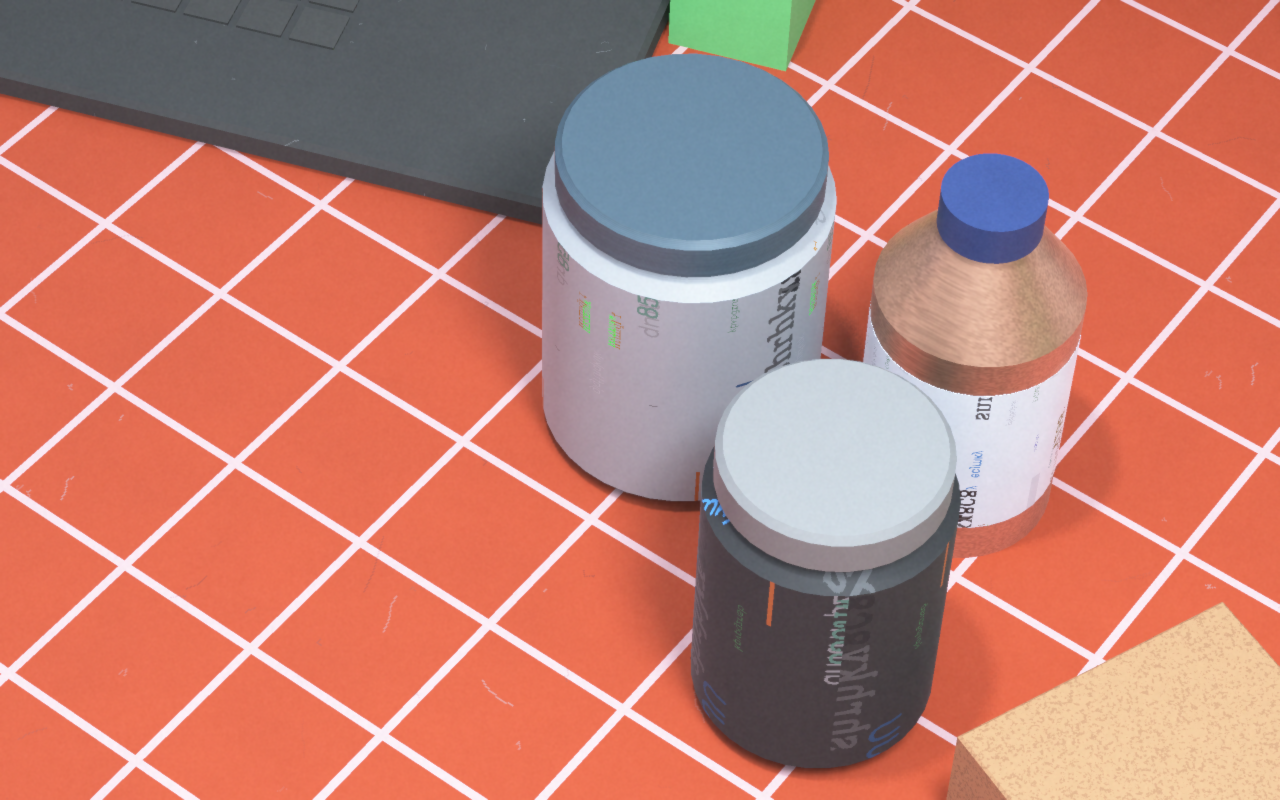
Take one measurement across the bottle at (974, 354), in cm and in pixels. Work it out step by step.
Physical size: about 6.0 cm
Opposite edges: (866, 335), (1073, 373)
Size in pixels = sqrt((1073 - 866)^2 + (373 - 335)^2) = 210 px
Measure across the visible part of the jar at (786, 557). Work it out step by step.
Physical size: about 6.9 cm
Opposite edges: (698, 545), (948, 581)
Size in pixels = sqrt((948 - 698)^2 + (581 - 545)^2) = 253 px
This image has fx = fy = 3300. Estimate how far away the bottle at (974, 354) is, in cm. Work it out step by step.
Depth = focal length * physical size / size in pixels = 3300 * 6.0 / 210 = 94.3 cm
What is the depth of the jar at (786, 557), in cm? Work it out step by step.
Depth = focal length * physical size / size in pixels = 3300 * 6.9 / 253 = 90.0 cm
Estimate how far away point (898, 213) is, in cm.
108.4
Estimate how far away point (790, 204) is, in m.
0.926
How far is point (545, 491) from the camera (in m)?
1.005
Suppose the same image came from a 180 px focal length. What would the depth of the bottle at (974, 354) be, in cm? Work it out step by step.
Depth = focal length * physical size / size in pixels = 180 * 6.0 / 210 = 5.1 cm
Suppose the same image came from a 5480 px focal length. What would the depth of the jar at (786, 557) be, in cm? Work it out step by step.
Depth = focal length * physical size / size in pixels = 5480 * 6.9 / 253 = 149.5 cm
